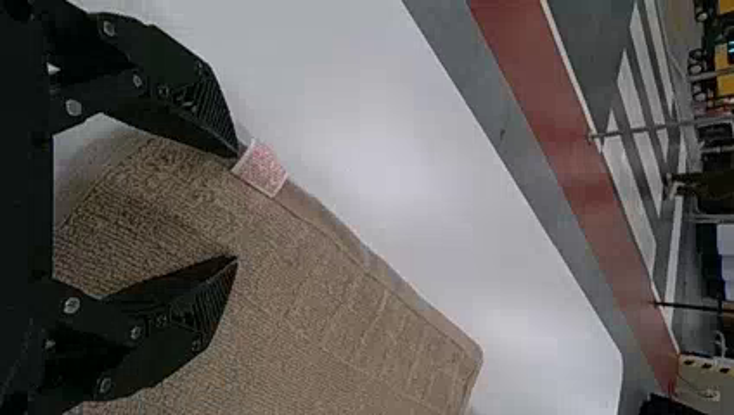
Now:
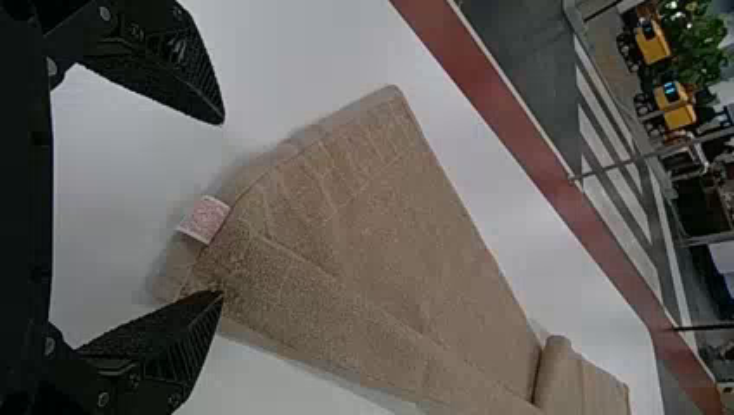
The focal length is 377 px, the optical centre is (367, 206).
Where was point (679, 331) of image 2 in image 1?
[660, 305]
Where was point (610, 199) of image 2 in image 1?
[628, 164]
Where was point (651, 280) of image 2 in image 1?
[646, 251]
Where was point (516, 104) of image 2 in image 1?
[550, 40]
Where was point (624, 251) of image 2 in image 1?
[627, 221]
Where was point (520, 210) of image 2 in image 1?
[461, 207]
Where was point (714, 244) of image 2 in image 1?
[723, 225]
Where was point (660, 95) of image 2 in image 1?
[721, 54]
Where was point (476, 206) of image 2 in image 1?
[359, 205]
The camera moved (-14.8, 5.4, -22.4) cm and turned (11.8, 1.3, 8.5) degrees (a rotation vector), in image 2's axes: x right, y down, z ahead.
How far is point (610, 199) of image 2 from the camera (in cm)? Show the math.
Same point in image 1: (628, 164)
Lens distortion: small
Corrected for the turn = (628, 164) rotated by (-11.8, -1.3, -8.5) degrees = (609, 205)
Shift in y = 205 − 199 = 6 px, too small to triangulate
Depth ≈ 424.8 cm
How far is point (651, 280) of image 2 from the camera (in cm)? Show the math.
Same point in image 1: (646, 251)
Lens distortion: small
Corrected for the turn = (646, 251) rotated by (-11.8, -1.3, -8.5) degrees = (652, 288)
Shift in y = 288 − 280 = 8 px, too small to triangulate
Depth ≈ 449.3 cm
